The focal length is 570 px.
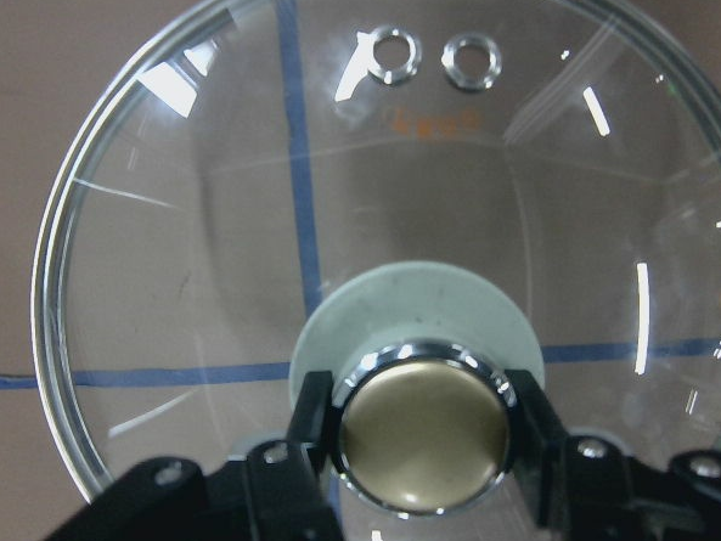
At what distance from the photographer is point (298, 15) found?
0.891 feet

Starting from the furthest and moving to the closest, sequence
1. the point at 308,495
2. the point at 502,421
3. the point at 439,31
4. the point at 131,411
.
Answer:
1. the point at 131,411
2. the point at 439,31
3. the point at 502,421
4. the point at 308,495

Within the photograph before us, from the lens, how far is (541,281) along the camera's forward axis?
0.992 ft

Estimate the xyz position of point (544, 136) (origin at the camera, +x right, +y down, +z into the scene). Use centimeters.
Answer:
(9.2, -6.7, 28.2)

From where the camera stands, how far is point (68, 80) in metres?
0.292

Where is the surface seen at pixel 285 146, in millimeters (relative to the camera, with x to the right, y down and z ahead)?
(-38, -62, 286)

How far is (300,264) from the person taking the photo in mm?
304

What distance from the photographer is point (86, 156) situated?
0.559 feet

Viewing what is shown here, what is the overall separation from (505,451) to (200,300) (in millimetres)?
218

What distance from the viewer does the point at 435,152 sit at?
0.287 meters

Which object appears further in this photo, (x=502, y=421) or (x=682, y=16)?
(x=682, y=16)

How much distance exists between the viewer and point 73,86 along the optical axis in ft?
0.960

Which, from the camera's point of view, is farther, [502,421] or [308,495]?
[502,421]

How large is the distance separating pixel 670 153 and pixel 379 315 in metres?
0.214

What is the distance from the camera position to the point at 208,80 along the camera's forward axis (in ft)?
0.909

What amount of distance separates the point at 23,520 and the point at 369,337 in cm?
32.2

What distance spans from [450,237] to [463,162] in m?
0.039

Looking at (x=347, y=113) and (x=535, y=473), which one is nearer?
(x=535, y=473)

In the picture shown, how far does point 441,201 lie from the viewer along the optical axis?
29.3cm

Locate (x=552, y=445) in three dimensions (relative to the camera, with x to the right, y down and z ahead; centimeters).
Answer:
(3.9, 3.6, 11.5)

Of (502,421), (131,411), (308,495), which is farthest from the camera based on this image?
(131,411)

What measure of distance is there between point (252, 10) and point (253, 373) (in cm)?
20.2

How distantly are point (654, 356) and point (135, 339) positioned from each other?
0.917 feet
